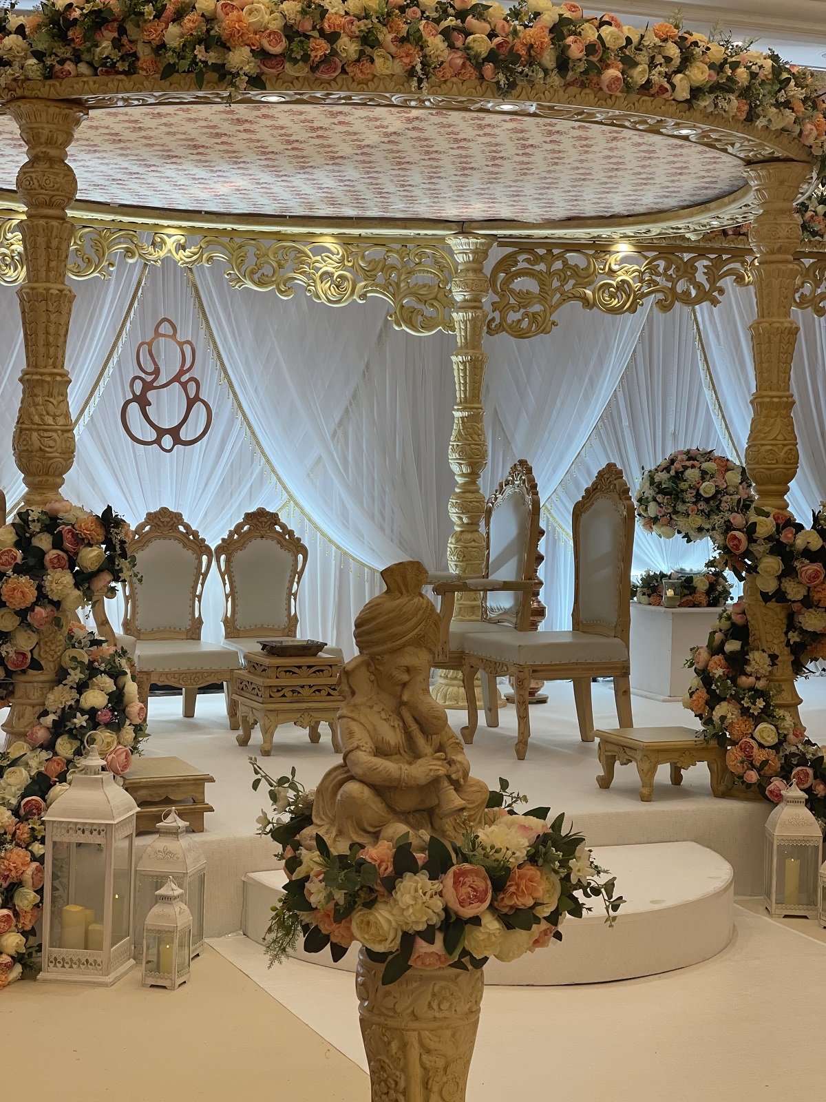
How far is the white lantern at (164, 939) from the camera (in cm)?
645.2
